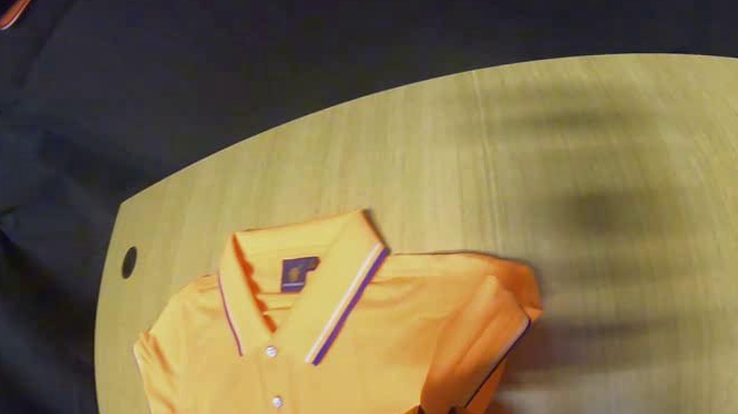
The image puts the surface at column 420, row 163 at a depth of 29.3 centimeters.
The surface at column 598, row 292 and the surface at column 474, row 63 differ in depth, and the closer of them is the surface at column 598, row 292.
Relative to the camera, the surface at column 376, row 64 sits at a depth of 31.9 centimeters.
The image puts the surface at column 409, row 210 at a depth of 27.5 centimeters.
The depth of the surface at column 326, row 268 is 27.0 centimeters.
